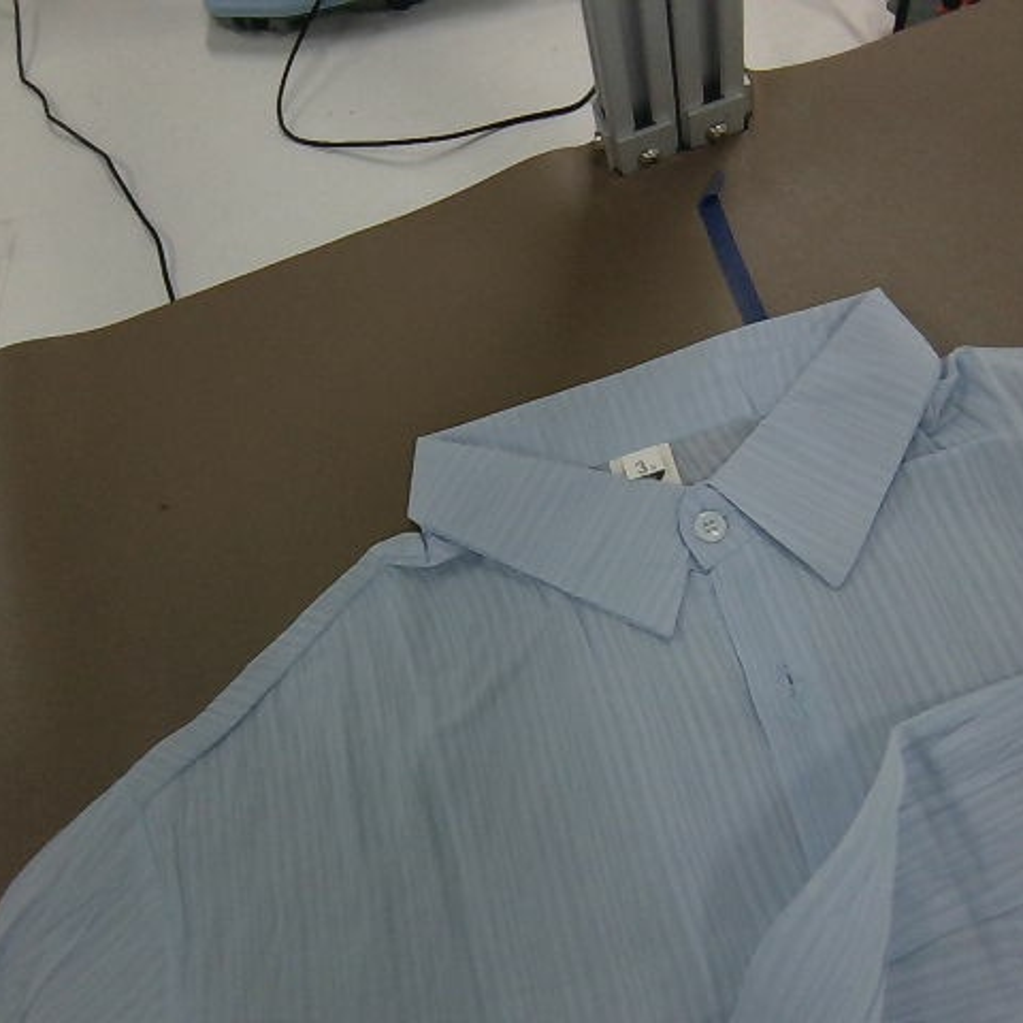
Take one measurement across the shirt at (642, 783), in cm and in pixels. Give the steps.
Actual size ≈ 20.0 cm
Edges: (405, 536), (773, 919)
Apparent size = √((773 − 405)² + (919 − 536)²) = 531 px
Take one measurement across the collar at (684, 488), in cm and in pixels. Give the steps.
Actual size ≈ 18.1 cm
Edges: (476, 551), (919, 418)
Apparent size = √((919 − 476)² + (551 − 418)²) = 463 px
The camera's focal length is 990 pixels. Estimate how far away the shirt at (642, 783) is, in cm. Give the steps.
Depth = focal length × actual size ÷ apparent size = 990 × 20.0 ÷ 531 = 37.3 cm
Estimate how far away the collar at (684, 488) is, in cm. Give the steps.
Depth = focal length × actual size ÷ apparent size = 990 × 18.1 ÷ 463 = 38.7 cm
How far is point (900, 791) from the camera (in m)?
0.331
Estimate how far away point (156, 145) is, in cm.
71.6
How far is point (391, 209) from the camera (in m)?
0.638
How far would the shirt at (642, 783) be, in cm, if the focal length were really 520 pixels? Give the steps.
Depth = focal length × actual size ÷ apparent size = 520 × 20.0 ÷ 531 = 19.6 cm
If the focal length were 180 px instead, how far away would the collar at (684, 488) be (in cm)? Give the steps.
Depth = focal length × actual size ÷ apparent size = 180 × 18.1 ÷ 463 = 7.0 cm
